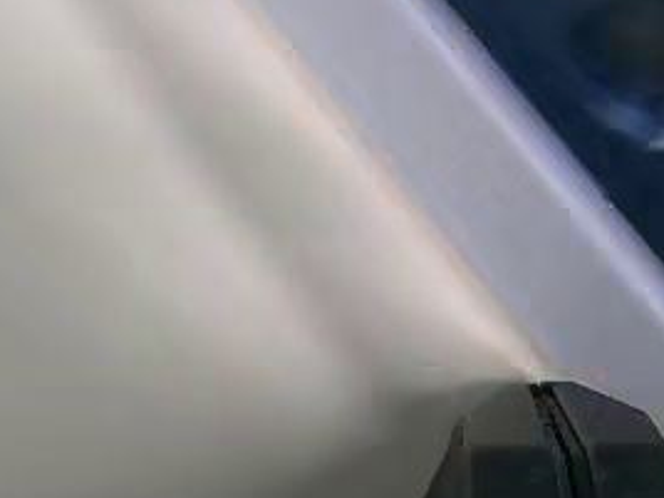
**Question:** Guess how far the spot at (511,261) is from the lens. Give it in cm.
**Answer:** About 10.4 centimeters from the camera.

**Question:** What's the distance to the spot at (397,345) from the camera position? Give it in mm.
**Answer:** Maybe 102 millimeters.

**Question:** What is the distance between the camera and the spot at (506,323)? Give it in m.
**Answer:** Depth: 0.109 meters.

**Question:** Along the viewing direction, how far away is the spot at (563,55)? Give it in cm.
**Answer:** It's roughly 10.4 centimeters from the lens.

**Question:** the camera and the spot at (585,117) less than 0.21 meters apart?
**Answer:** Yes

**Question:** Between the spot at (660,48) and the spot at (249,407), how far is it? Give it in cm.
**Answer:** They're about 6.0 centimeters apart.

